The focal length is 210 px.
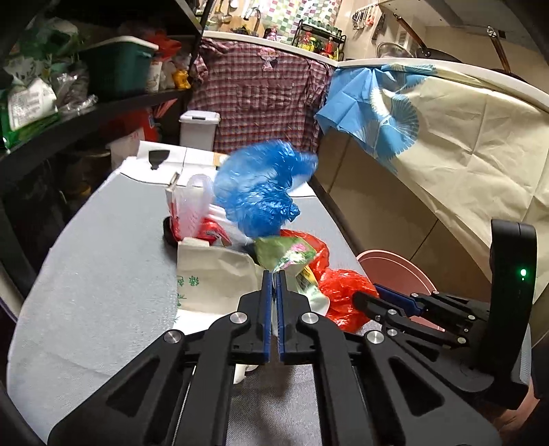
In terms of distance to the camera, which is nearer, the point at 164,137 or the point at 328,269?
the point at 328,269

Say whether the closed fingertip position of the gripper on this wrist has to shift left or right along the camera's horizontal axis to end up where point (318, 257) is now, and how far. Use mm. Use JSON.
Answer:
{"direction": "right", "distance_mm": 45}

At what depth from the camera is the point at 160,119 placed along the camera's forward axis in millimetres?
898

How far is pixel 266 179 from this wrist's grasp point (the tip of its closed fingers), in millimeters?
95

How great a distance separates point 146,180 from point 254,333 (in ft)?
1.30

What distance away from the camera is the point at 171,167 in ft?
1.36

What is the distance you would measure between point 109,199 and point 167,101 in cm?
65.6

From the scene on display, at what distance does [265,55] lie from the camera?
88.2cm

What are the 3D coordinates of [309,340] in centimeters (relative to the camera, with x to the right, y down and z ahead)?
(1.3, 4.5, 7.2)

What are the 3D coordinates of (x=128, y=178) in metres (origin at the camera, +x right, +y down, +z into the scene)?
(-0.287, -0.088, 0.336)

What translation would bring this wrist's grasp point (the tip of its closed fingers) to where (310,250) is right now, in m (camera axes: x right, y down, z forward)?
(0.028, -0.013, 0.034)

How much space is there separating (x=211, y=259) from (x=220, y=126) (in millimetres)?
1107

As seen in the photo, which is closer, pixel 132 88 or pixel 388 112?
pixel 132 88

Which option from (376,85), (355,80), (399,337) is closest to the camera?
(399,337)

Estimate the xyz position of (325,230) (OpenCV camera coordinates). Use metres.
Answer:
(0.088, 0.013, 0.360)

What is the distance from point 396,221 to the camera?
23.85 inches

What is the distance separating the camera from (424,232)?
48.7 centimetres

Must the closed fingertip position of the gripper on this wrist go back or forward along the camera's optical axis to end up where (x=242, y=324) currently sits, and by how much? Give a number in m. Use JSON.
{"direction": "back", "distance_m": 0.055}

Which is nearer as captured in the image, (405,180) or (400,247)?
(405,180)

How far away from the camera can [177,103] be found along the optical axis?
0.92m

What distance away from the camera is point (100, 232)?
21.9 centimetres

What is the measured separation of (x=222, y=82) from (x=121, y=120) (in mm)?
650

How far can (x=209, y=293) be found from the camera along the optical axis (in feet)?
0.62

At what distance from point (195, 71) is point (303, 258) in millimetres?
1141

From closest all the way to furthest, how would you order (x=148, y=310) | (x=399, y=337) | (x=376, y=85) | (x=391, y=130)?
(x=399, y=337), (x=148, y=310), (x=391, y=130), (x=376, y=85)

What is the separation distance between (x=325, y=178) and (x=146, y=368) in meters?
1.15

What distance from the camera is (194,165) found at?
436 millimetres
